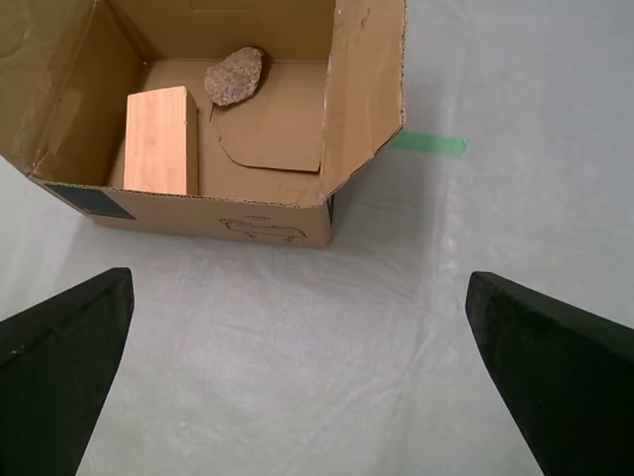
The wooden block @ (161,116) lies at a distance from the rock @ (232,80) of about three inches.
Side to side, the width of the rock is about two inches.
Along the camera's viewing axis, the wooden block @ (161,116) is seventeen inches out.
